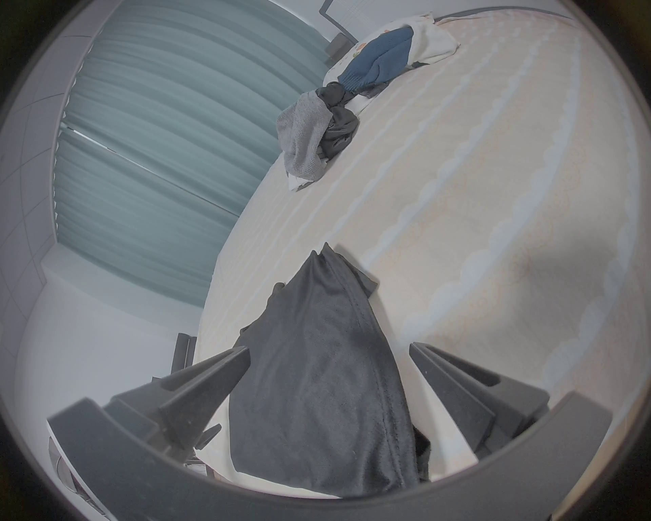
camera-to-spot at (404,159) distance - 0.173m
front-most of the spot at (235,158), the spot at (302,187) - The spot at (302,187)
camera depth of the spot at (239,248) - 0.687m
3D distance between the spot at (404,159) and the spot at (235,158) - 1.517m
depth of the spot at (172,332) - 1.736m
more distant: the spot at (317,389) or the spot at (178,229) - The spot at (178,229)
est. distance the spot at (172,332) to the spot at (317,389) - 2.679m
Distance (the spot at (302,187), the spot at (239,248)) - 0.444m
